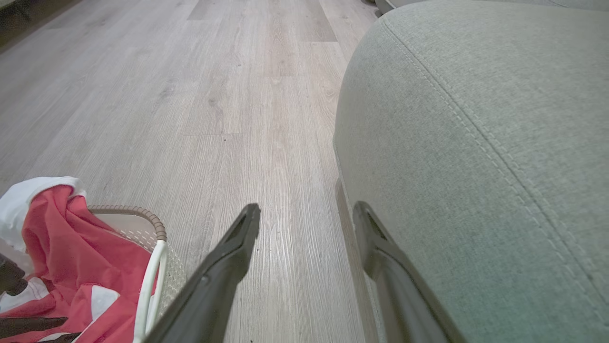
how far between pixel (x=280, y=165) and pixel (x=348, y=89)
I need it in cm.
29.1 cm
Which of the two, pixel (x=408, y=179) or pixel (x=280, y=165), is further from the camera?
Pixel (x=280, y=165)
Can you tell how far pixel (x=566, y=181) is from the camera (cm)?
11.9 cm
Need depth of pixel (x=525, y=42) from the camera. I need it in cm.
19.1 cm
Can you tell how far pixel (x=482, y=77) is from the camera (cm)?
18.0 cm
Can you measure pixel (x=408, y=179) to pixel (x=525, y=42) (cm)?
15.0 cm
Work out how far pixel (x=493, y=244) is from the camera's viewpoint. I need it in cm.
13.5 cm
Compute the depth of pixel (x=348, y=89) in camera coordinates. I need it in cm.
36.3 cm
